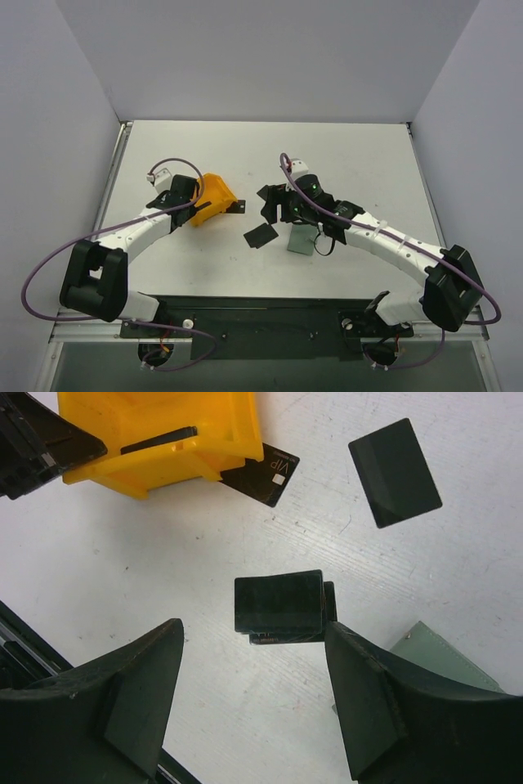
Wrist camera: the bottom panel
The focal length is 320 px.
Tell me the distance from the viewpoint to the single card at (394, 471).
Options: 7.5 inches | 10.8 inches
10.8 inches
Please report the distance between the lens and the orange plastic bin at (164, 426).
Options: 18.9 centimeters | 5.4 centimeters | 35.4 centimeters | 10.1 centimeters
35.4 centimeters
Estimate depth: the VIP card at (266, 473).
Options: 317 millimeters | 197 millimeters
317 millimeters
